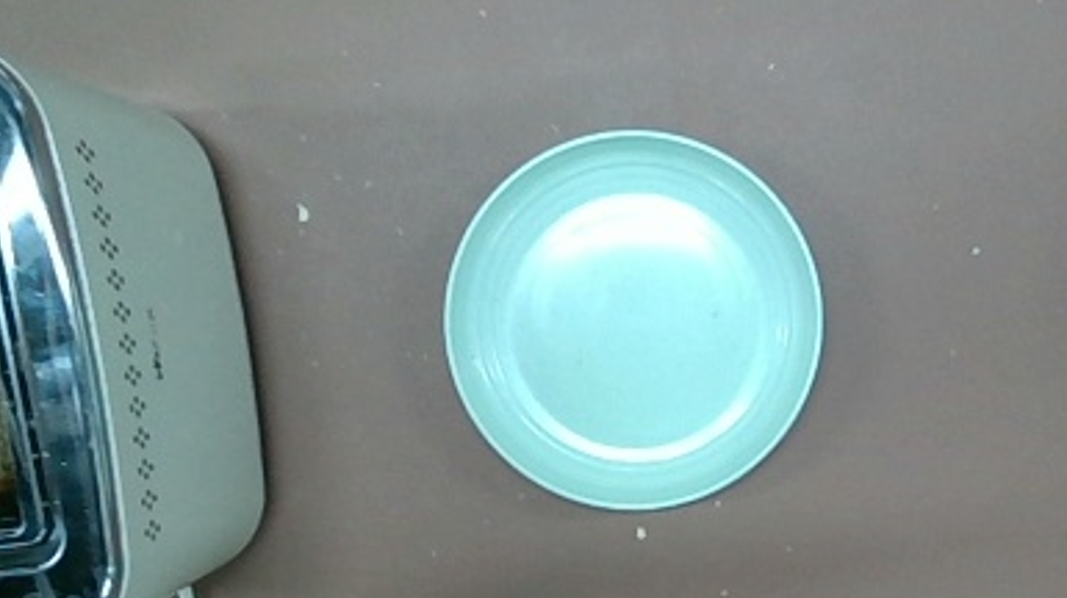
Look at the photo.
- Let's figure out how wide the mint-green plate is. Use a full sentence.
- The real width of the mint-green plate is roughly 19.8 centimeters.
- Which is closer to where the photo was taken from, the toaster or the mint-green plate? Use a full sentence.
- Measured from the camera, the closer of the toaster and the mint-green plate is the toaster.
